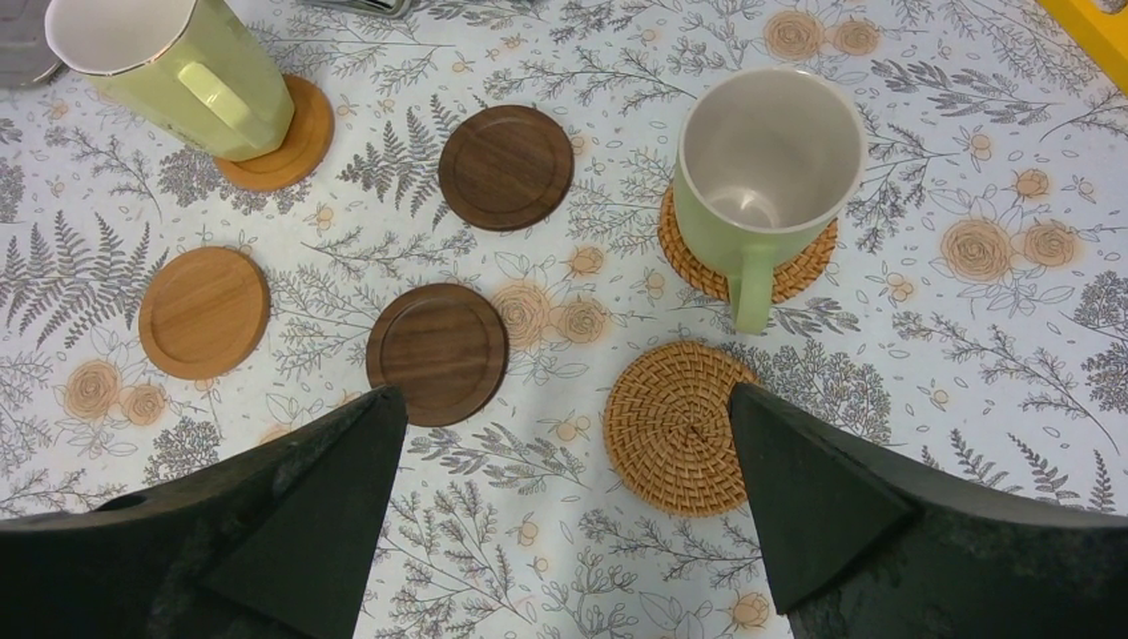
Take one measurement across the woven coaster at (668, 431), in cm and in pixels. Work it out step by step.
Actual size ~ 9.9 cm
Opposite edges: (670, 513), (686, 340)
Size in pixels = sqrt((686 - 670)**2 + (513 - 340)**2) = 174 px
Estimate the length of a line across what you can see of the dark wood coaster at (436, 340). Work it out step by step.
Actual size ~ 8.8 cm
Opposite edges: (390, 305), (488, 399)
Size in pixels = sqrt((488 - 390)**2 + (399 - 305)**2) = 136 px
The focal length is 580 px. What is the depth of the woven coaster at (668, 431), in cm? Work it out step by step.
Depth = focal length * actual size / size in pixels = 580 * 9.9 / 174 = 33.0 cm
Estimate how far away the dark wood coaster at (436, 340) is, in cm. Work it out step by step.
Depth = focal length * actual size / size in pixels = 580 * 8.8 / 136 = 37.5 cm
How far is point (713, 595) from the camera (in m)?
0.31
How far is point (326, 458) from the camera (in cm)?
10.3
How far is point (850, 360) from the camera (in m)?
0.34
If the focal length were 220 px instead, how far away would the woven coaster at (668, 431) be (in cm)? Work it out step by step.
Depth = focal length * actual size / size in pixels = 220 * 9.9 / 174 = 12.5 cm
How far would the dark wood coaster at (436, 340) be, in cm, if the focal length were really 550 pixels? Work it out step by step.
Depth = focal length * actual size / size in pixels = 550 * 8.8 / 136 = 35.6 cm
